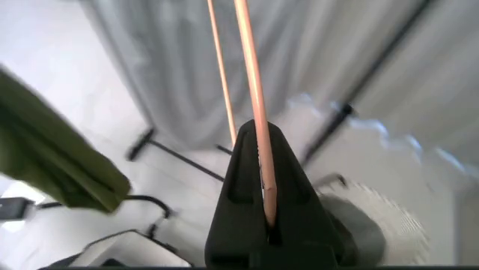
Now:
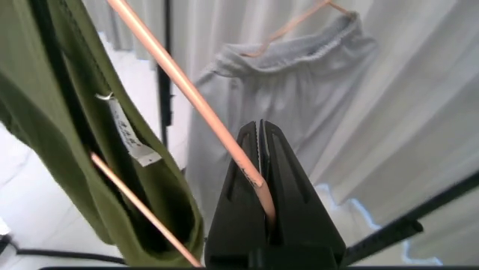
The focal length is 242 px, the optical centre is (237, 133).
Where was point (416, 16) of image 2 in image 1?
out of view
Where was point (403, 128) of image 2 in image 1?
[363, 19]
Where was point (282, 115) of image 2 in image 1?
[209, 31]
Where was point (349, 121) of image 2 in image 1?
[311, 23]
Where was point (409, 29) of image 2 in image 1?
out of view
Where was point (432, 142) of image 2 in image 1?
[392, 28]
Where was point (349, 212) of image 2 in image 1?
[328, 115]
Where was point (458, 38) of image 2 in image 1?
out of view
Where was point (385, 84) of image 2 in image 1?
out of view
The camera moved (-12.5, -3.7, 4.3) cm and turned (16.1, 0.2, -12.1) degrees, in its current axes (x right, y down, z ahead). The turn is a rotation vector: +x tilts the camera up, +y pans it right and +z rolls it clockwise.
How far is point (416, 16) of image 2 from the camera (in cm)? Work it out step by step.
Same point in image 1: out of view, so can't triangulate
Estimated depth ≈ 74.4 cm
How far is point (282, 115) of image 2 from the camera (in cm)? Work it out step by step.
Same point in image 1: (209, 31)
Lens distortion: small
Without the rotation = (209, 31) rotated by (-16.1, -0.2, 12.1) degrees = (224, 101)
Shift in x = 224 − 282 = -58 px
Pixels from centre = 224 − 237 = -13 px
Depth = (focal length × move right − pixels from centre × move ahead) / shift = (242 × (-12.5) − (-13) × 4.3) / (-58) = (-3025 − (-55.9)) / (-58) = -2969.1 / (-58) = 51.2 cm
